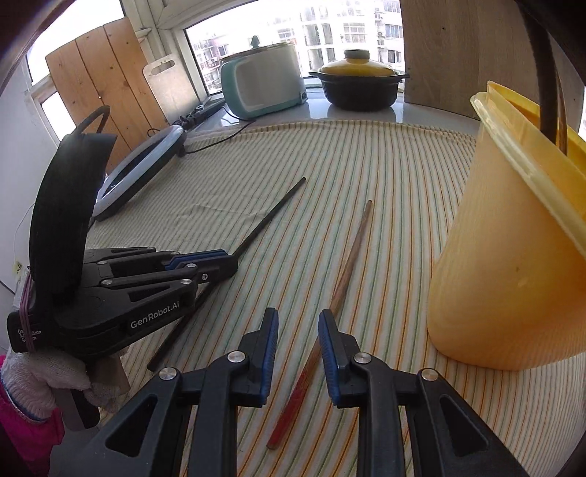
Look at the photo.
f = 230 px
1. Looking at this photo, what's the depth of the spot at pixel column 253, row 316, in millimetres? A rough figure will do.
163 mm
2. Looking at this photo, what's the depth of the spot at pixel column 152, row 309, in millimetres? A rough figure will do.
94 mm
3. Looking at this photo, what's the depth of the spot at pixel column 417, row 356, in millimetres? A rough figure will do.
123 mm
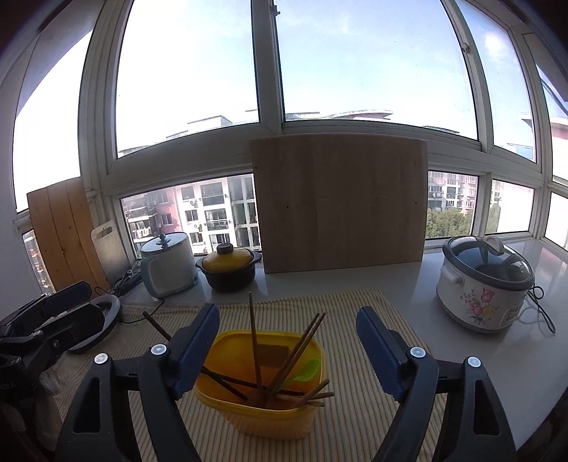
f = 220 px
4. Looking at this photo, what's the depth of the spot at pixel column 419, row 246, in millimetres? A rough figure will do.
675 mm
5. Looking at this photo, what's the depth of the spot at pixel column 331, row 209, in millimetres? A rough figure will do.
639 mm
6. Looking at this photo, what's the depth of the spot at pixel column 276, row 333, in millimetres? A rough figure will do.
264 mm
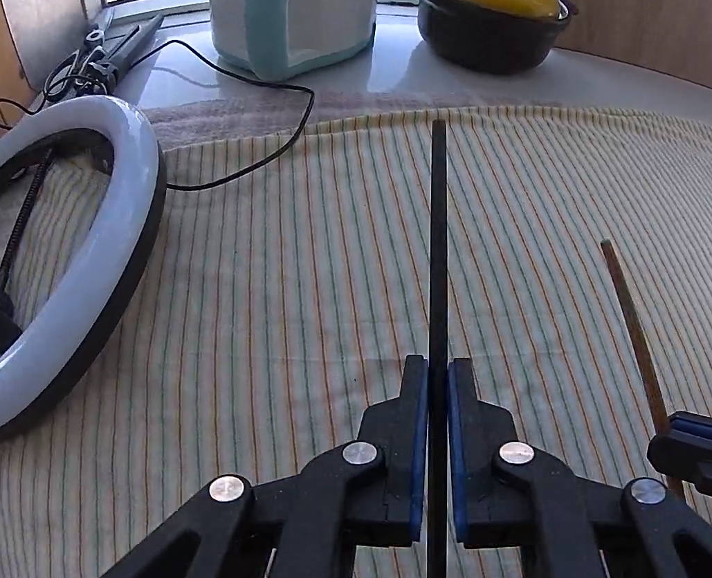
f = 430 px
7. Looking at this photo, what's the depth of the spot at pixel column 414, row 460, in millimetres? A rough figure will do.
86 mm
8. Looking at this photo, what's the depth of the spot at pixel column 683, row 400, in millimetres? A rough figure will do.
197 mm
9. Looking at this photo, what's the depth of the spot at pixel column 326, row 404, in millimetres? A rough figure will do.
199 mm
